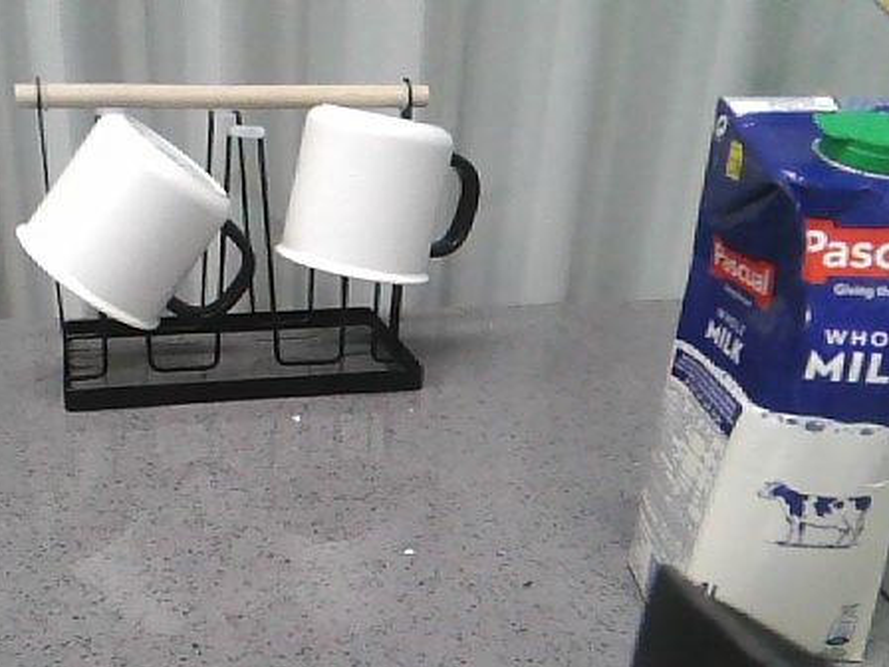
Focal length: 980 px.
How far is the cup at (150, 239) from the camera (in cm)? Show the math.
Actual size ≈ 12.3 cm
Endpoints: (62, 174), (234, 301)
Size in the image = sqrt((234 - 62)^2 + (301 - 174)^2) = 214 px
Depth = focal length * actual size / size in the image = 980 * 12.3 / 214 = 56.3 cm
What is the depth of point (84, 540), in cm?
45.3
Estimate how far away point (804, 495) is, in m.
0.337
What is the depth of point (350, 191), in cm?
53.7
